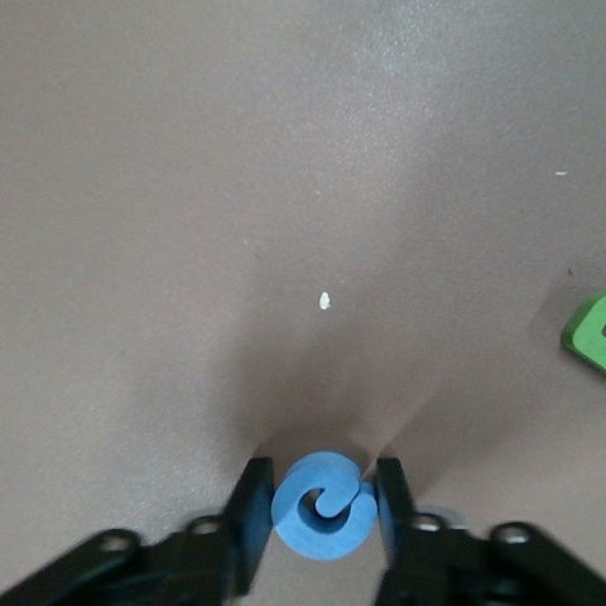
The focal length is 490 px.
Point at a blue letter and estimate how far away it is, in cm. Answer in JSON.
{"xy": [322, 506], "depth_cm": 15.0}
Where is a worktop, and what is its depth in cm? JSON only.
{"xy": [330, 190], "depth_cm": 14.8}
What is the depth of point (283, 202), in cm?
14.9
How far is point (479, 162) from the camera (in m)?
0.146
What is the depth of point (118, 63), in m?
0.146
